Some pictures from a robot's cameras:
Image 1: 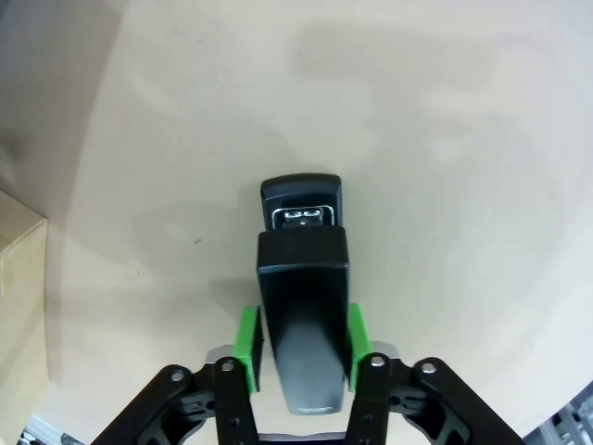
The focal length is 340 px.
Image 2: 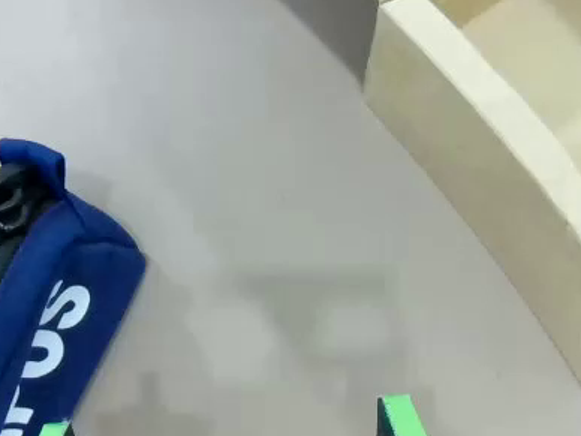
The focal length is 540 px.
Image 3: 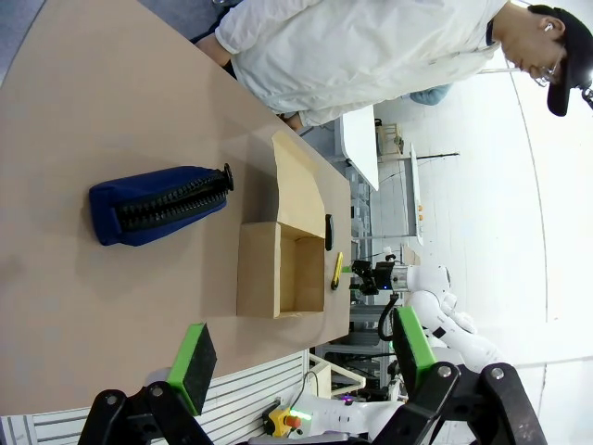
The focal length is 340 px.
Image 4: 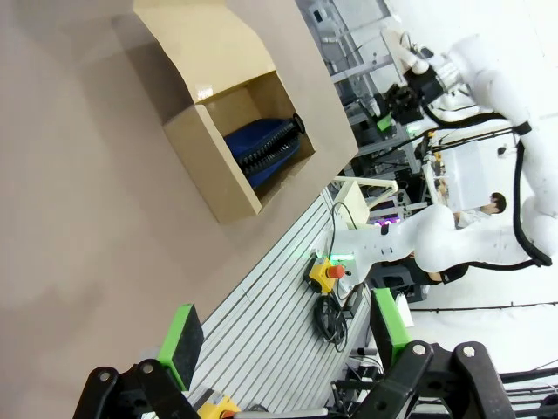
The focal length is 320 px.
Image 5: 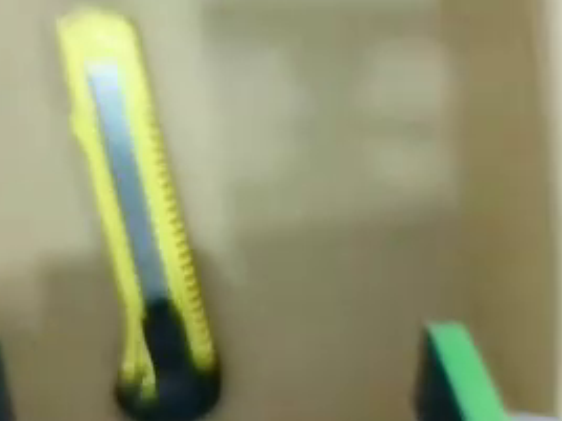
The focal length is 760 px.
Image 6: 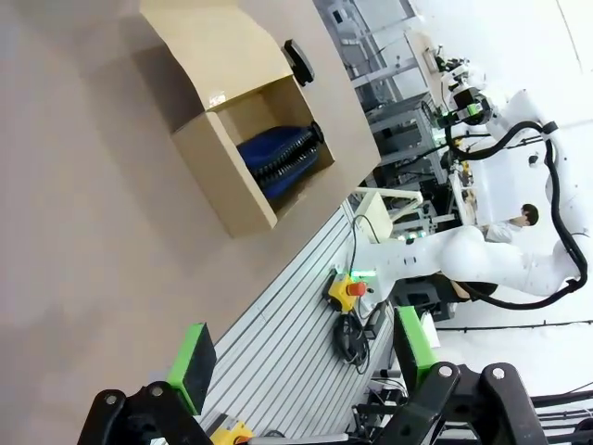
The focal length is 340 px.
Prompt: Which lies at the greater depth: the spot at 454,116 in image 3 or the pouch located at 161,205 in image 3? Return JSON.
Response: {"result": "spot at 454,116 in image 3"}

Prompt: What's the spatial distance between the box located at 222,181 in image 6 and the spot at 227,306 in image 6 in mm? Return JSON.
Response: {"result_mm": 182}

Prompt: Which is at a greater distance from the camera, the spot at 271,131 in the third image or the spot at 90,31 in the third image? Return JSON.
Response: {"result": "spot at 271,131 in the third image"}

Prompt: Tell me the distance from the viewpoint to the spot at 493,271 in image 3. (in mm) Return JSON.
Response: {"result_mm": 3750}

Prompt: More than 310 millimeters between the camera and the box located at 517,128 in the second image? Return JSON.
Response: {"result": false}

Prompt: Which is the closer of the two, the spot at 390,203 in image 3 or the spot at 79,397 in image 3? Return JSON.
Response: {"result": "spot at 79,397 in image 3"}

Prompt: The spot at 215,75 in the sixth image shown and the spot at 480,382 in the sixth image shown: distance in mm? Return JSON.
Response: {"result_mm": 441}

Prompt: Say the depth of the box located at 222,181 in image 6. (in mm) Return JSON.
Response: {"result_mm": 440}

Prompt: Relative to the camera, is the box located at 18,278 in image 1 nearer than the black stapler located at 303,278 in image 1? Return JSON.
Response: {"result": false}

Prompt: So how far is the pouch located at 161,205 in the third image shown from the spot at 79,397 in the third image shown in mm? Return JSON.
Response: {"result_mm": 264}

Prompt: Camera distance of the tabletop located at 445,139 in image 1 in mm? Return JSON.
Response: {"result_mm": 124}

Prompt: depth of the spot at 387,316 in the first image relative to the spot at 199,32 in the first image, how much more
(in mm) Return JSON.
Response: {"result_mm": 57}

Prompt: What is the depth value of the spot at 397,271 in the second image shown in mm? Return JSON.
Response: {"result_mm": 250}

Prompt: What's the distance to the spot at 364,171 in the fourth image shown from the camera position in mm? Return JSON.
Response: {"result_mm": 2809}

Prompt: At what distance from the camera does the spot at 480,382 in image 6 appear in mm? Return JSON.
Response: {"result_mm": 91}

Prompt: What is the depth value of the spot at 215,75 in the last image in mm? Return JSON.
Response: {"result_mm": 409}

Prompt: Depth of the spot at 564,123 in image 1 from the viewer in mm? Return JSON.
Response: {"result_mm": 116}

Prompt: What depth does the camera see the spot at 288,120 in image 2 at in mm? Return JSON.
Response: {"result_mm": 265}

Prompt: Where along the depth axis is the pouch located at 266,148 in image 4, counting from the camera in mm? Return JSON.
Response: {"result_mm": 492}

